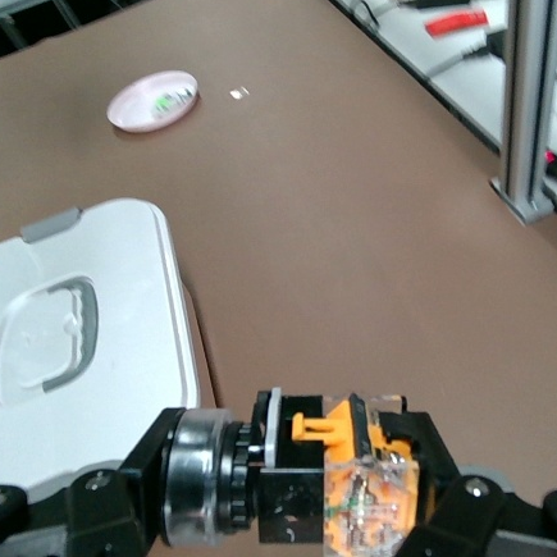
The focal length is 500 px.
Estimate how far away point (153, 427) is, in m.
0.139
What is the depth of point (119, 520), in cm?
9.4
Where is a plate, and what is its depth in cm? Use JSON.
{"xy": [158, 99], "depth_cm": 97.5}
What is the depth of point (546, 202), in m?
0.616
